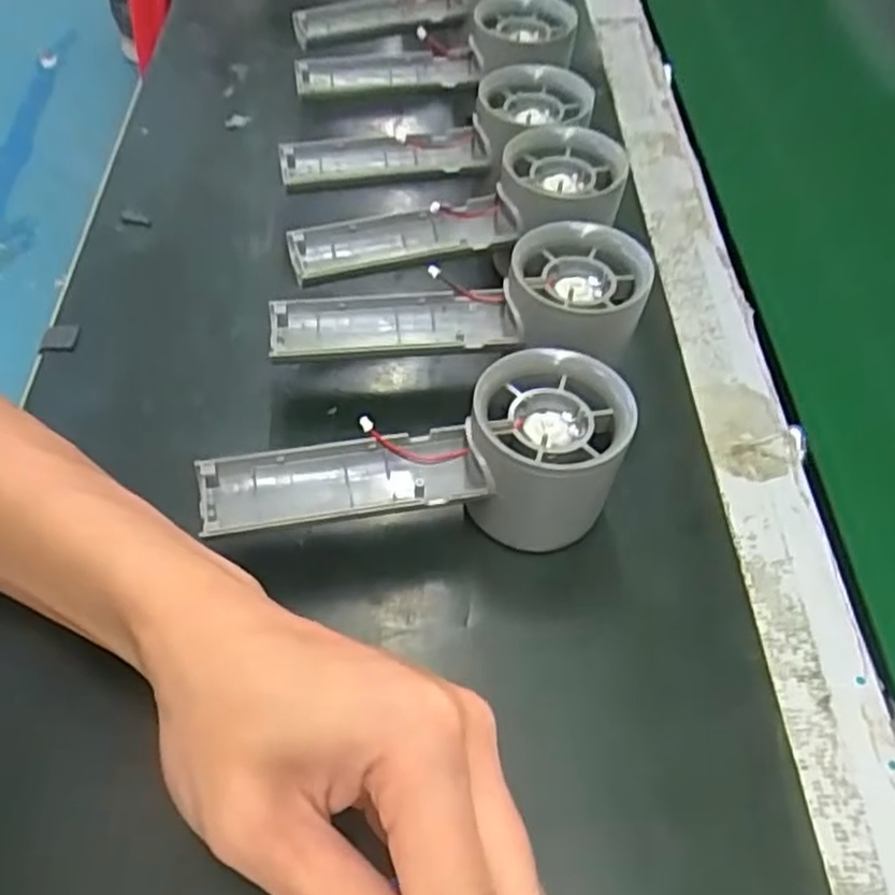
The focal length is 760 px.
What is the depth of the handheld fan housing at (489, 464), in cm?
28.2
